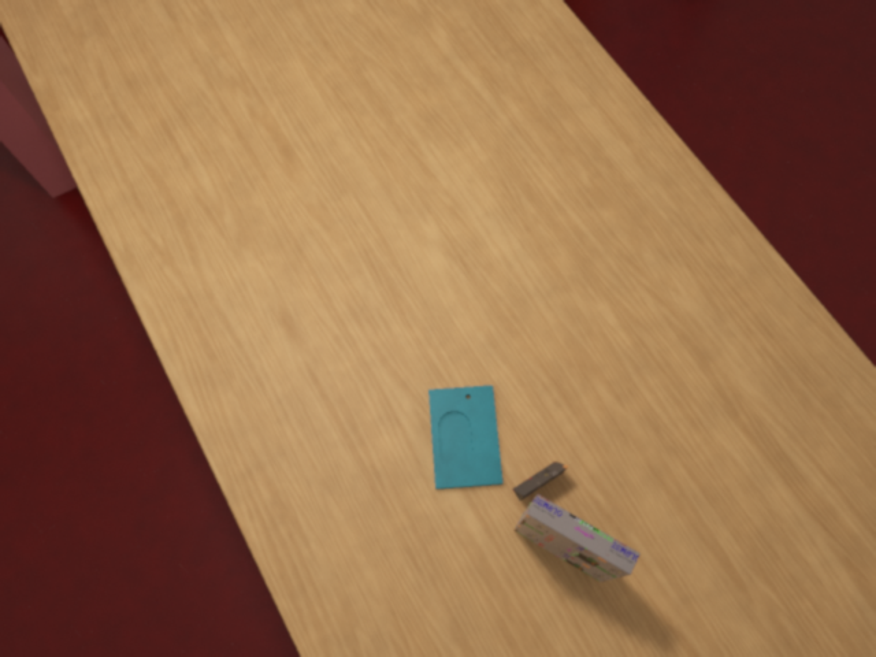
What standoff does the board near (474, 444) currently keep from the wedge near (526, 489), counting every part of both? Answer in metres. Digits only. 0.015
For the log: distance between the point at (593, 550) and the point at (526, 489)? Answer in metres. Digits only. 0.183
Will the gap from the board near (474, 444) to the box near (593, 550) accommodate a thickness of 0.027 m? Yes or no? yes
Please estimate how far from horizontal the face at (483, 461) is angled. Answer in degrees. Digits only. 0
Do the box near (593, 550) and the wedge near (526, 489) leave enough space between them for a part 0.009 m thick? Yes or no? yes
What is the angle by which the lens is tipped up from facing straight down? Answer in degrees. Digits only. 22
